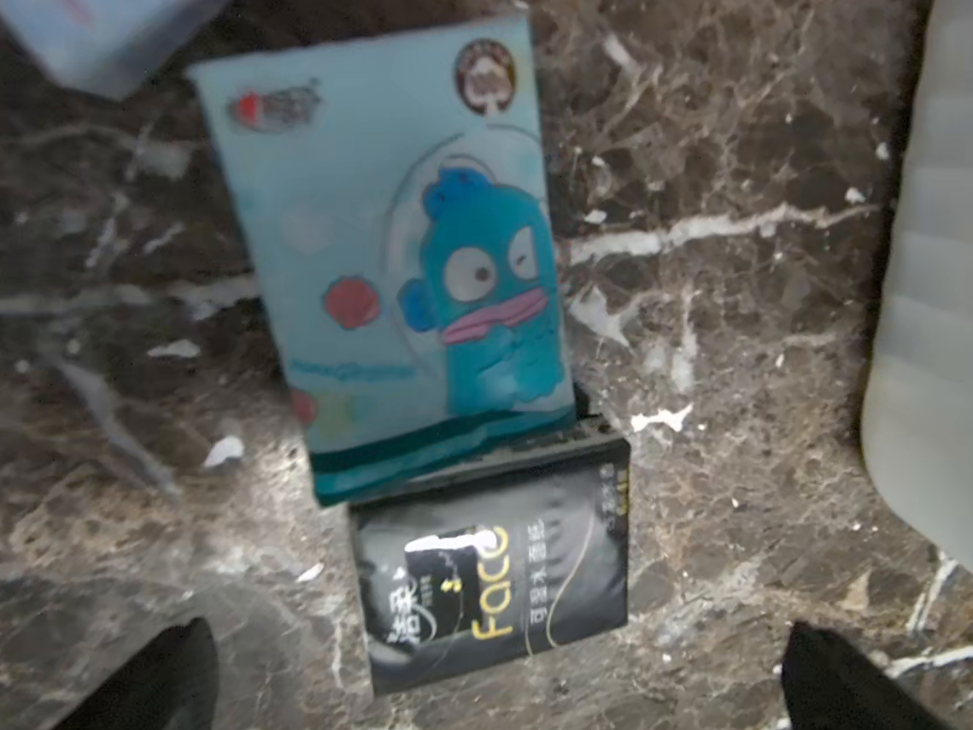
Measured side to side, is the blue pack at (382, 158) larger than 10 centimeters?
no
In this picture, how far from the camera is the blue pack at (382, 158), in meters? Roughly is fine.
0.09 meters
